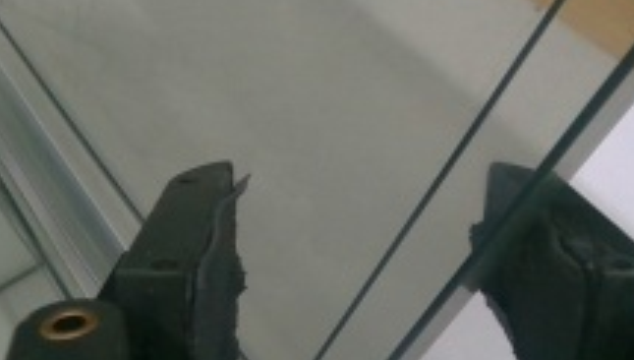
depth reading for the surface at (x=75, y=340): 6.4 centimetres
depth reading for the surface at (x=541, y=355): 8.0 centimetres
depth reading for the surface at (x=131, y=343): 7.0 centimetres
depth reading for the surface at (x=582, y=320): 7.1 centimetres
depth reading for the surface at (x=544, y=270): 7.9 centimetres
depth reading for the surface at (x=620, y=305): 7.0 centimetres
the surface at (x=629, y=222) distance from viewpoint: 20.6 centimetres
